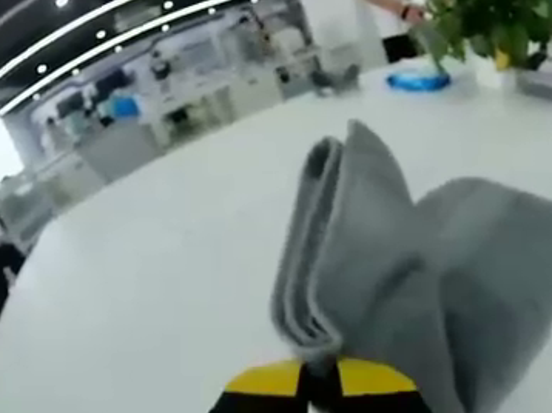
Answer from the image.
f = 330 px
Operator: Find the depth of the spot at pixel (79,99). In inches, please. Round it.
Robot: 170
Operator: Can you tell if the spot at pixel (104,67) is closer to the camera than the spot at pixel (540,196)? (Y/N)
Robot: N.
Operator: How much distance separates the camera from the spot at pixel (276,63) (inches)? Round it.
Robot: 109
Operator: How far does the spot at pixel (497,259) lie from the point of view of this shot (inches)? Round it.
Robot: 9
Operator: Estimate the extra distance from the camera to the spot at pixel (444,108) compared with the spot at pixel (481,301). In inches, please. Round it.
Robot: 15
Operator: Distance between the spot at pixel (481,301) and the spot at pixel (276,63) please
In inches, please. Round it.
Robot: 114
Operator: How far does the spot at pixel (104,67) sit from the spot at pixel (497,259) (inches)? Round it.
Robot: 242
